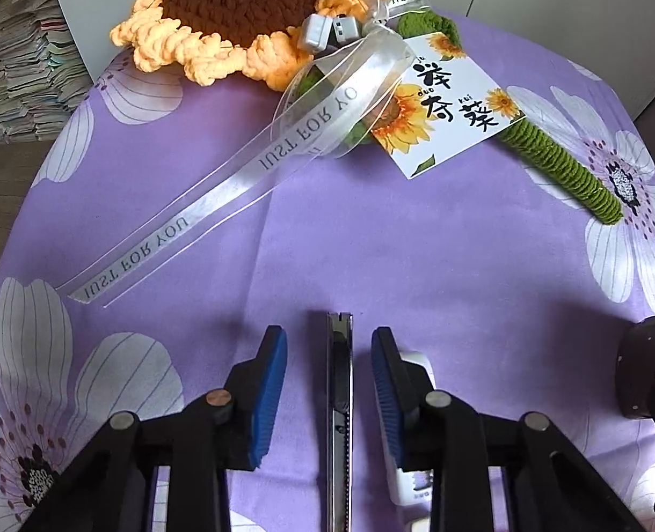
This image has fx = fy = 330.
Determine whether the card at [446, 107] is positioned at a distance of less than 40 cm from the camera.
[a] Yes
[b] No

[a]

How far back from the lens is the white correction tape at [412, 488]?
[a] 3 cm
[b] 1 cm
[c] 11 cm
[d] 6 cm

[c]

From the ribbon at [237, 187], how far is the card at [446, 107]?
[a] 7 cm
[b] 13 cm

[b]

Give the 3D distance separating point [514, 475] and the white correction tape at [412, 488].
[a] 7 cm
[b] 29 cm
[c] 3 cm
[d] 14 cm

[a]

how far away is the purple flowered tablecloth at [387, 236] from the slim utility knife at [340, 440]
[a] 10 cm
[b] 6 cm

[a]

